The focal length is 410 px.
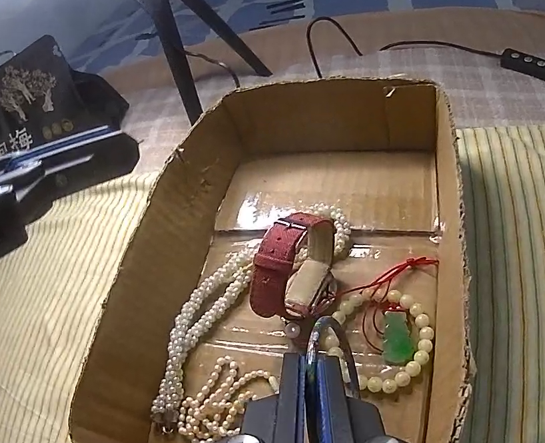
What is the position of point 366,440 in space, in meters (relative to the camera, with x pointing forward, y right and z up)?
(0.076, 0.019, -0.046)

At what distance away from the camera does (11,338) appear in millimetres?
308

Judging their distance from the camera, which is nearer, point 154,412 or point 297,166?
point 154,412

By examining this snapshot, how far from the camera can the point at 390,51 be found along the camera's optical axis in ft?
1.28

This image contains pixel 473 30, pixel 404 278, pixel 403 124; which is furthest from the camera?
pixel 473 30

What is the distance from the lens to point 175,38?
13.90 inches

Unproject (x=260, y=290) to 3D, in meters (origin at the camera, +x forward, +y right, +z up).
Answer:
(0.202, -0.006, -0.034)

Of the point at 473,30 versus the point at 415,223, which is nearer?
the point at 415,223

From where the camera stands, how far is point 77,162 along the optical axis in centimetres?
14.7

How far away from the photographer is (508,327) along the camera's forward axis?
191 mm

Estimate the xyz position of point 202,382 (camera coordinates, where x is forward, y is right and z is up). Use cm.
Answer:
(22.3, -4.2, -9.2)

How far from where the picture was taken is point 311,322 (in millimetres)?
225

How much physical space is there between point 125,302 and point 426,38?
39.0 cm

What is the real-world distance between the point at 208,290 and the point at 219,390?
0.07m

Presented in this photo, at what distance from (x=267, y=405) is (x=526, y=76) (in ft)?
1.23

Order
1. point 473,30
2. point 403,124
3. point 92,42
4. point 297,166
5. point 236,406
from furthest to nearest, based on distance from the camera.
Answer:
point 92,42 → point 473,30 → point 297,166 → point 403,124 → point 236,406

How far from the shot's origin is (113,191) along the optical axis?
371mm

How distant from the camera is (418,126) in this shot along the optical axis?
0.885 ft

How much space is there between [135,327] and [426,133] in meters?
0.23

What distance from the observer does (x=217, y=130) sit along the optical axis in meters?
0.30

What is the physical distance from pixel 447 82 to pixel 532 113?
8.5 centimetres

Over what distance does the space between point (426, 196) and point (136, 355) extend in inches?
8.12

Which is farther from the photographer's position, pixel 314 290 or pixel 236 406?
pixel 314 290
